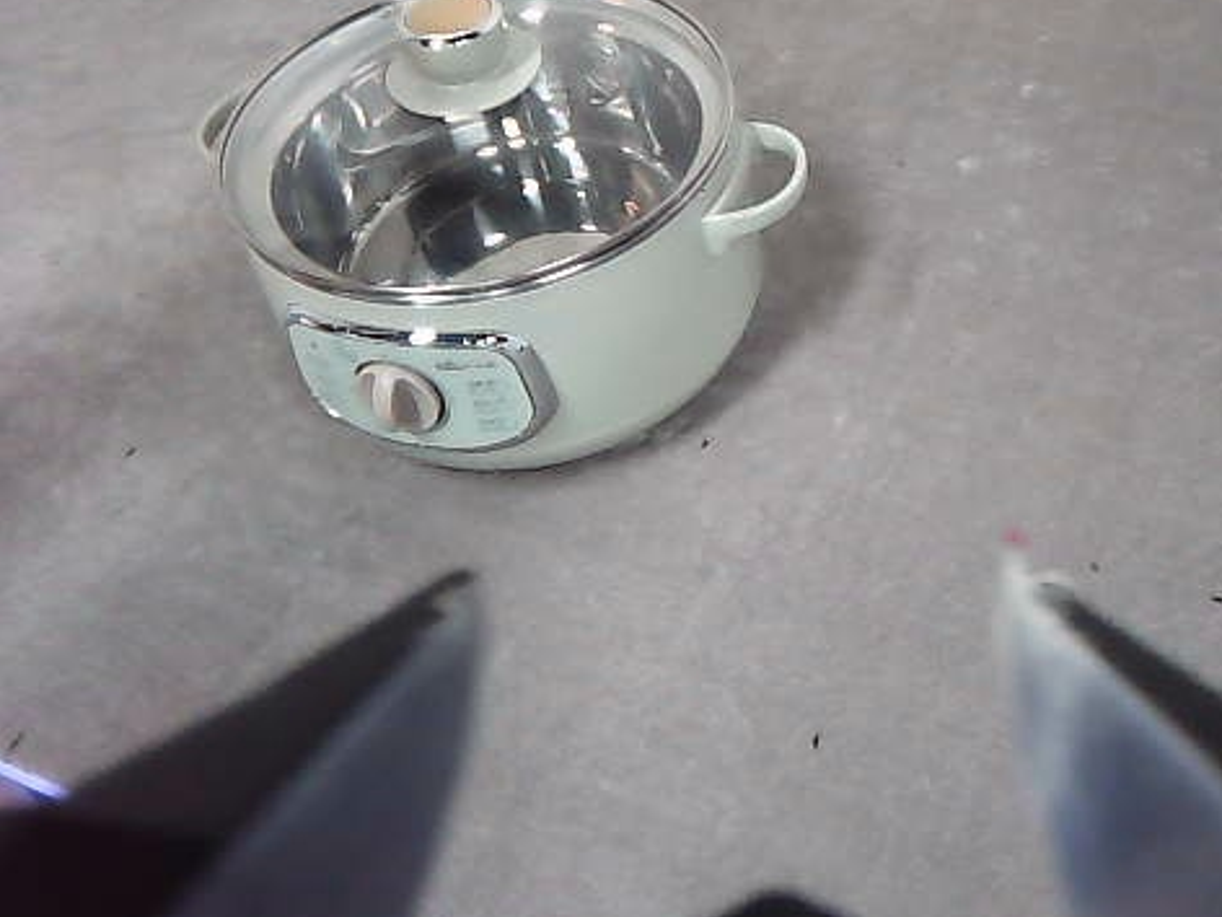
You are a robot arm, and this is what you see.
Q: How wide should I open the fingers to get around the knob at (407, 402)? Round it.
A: About 3 cm.
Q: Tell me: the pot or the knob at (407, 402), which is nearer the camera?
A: The knob.
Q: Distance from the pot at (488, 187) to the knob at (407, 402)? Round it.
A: About 17 cm.
